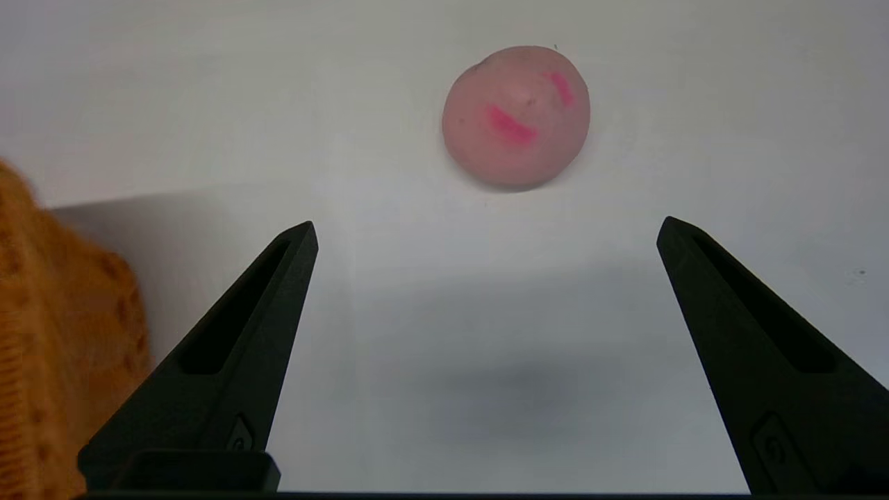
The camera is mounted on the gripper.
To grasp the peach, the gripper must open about 6.9 cm.
